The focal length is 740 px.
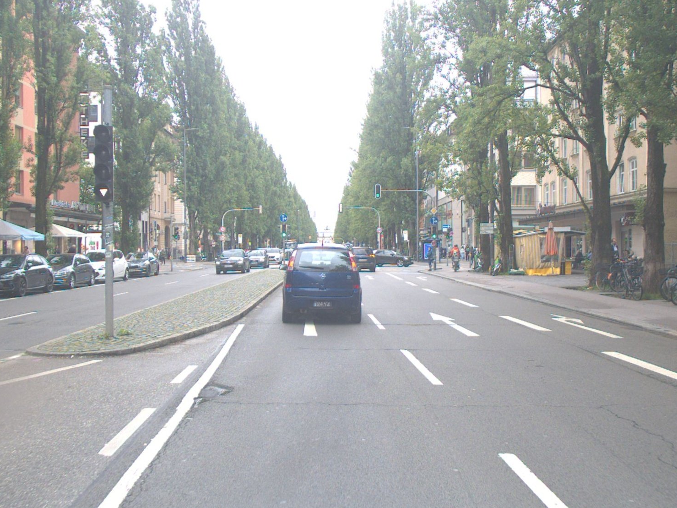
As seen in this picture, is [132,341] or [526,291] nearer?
[132,341]

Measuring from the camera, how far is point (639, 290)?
84.1 feet

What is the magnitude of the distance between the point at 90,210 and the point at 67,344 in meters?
51.7

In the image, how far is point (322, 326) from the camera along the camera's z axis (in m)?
14.8

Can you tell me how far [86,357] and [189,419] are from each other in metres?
4.01

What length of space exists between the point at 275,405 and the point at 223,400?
614 millimetres

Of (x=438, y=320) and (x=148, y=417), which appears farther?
(x=438, y=320)

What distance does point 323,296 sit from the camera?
14.7 meters

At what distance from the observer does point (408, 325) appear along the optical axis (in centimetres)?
1538

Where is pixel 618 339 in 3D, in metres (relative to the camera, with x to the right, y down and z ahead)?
(4.88, 1.41, 12.89)

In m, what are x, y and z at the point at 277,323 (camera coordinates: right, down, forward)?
(-1.28, 1.38, 15.46)

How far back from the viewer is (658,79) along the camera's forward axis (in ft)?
68.1

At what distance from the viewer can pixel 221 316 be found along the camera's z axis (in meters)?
15.4

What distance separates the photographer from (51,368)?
9.34 m

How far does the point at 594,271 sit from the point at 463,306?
399 inches

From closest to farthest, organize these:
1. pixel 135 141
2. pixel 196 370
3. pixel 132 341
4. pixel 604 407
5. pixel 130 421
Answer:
pixel 130 421, pixel 604 407, pixel 196 370, pixel 132 341, pixel 135 141

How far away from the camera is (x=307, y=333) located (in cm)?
1355

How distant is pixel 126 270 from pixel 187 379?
31419 mm

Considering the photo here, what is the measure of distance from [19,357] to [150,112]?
5190cm

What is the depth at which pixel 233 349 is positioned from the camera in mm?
11529

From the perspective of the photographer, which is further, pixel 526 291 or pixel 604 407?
pixel 526 291

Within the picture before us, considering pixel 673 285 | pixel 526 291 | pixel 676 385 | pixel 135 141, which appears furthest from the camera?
pixel 135 141

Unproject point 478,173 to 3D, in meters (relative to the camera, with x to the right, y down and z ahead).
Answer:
(9.26, -5.05, 48.88)
